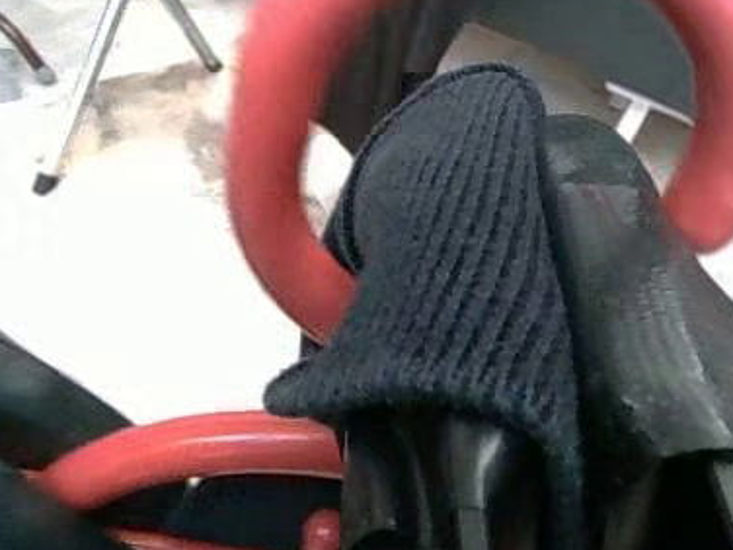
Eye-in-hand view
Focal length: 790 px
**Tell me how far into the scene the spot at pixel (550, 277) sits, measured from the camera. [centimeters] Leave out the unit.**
6.3

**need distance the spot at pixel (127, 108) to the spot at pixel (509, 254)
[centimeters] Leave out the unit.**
127.3

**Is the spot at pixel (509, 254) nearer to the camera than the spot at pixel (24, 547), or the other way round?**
spot at pixel (509, 254)

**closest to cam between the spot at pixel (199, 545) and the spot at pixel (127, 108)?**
spot at pixel (199, 545)

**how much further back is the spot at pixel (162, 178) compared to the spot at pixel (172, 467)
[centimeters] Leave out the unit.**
106.2

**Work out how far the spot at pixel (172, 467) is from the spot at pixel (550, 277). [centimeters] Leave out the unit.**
6.1

